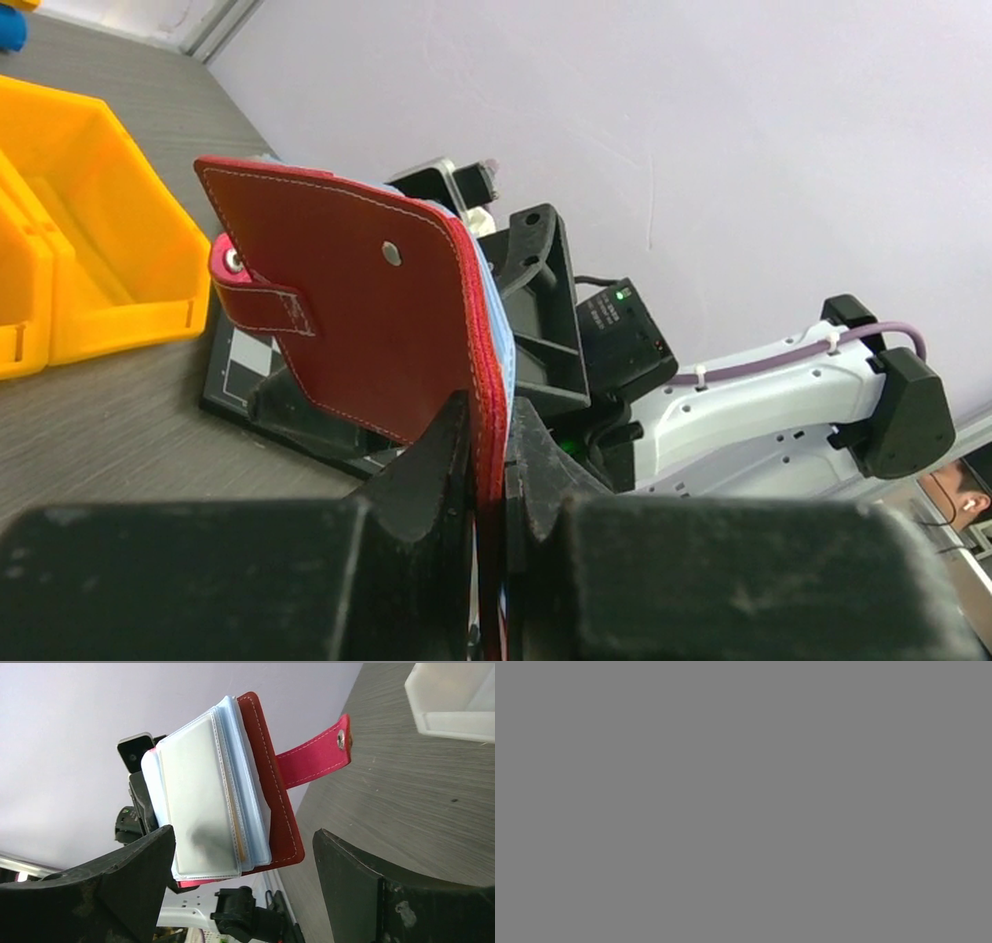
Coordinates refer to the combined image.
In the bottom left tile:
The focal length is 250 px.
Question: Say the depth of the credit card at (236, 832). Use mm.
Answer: 137mm

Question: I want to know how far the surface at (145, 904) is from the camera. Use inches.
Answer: 4.2in

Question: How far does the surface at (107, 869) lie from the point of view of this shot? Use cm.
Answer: 8.0cm

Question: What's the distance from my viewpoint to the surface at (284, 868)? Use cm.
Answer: 65.1cm

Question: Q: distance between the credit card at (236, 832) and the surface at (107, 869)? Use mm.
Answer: 68mm

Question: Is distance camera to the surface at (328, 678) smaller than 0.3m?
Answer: no

